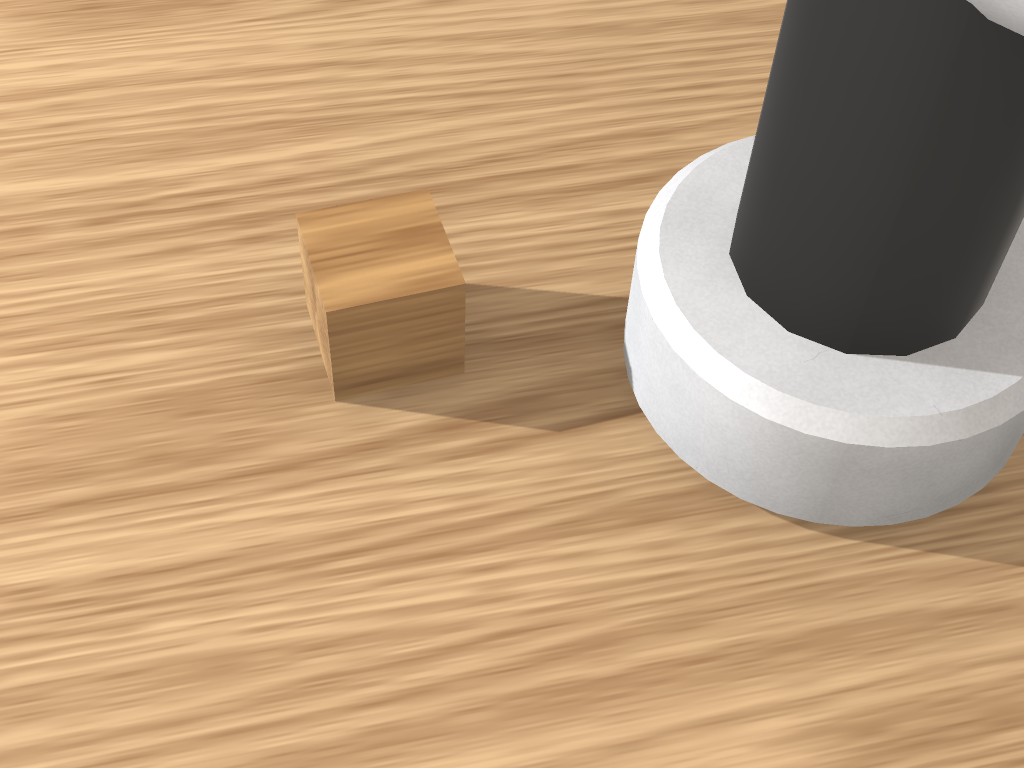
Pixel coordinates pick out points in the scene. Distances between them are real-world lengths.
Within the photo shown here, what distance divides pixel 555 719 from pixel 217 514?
7.9 cm

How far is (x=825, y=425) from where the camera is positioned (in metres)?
0.249

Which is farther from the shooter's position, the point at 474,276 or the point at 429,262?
the point at 474,276

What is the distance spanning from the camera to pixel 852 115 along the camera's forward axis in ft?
0.718

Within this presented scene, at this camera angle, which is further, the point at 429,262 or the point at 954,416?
the point at 429,262

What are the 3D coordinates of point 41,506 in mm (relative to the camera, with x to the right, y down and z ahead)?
(-94, 25, 270)

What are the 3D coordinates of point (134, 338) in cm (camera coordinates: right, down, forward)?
(-8.3, -1.0, 29.8)

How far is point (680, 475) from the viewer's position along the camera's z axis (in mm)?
281

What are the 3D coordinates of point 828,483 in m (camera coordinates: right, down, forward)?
(0.061, 0.019, 0.259)

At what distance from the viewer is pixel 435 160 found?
13.31 inches

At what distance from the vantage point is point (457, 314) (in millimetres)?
280

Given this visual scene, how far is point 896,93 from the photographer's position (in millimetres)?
212

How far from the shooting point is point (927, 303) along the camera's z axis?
246 mm

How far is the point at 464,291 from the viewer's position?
27.5cm

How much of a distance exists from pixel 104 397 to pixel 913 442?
0.544ft

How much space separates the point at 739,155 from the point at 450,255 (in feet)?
0.221

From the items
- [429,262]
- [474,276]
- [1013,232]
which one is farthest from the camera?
[474,276]

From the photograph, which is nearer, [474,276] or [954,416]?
[954,416]

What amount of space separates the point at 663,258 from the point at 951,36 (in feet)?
0.272

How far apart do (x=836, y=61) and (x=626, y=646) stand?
0.113 metres

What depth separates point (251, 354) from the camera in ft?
0.974

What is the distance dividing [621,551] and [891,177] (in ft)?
0.299

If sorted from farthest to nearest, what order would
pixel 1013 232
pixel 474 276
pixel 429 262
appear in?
pixel 474 276, pixel 429 262, pixel 1013 232
